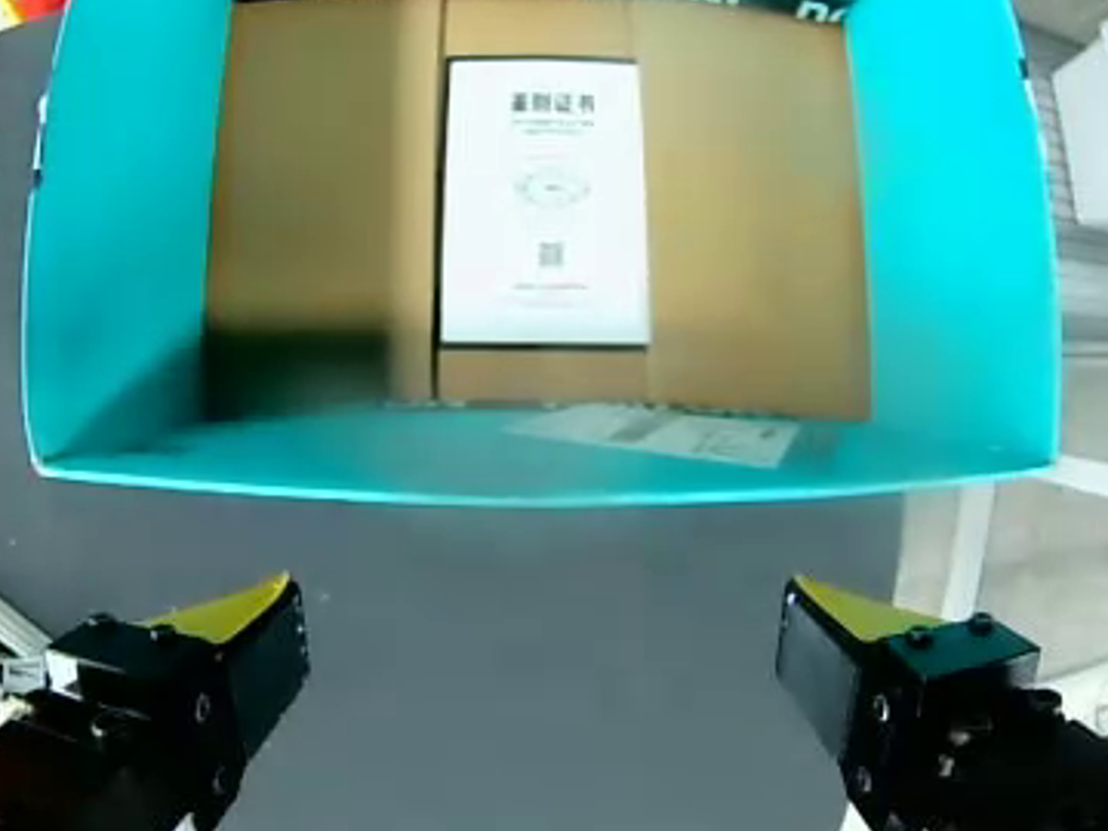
Is it the shoebox or the white card that's closer to the camera?
Answer: shoebox
Grasp planning: width of the white card? (in millimeters)
Answer: 109
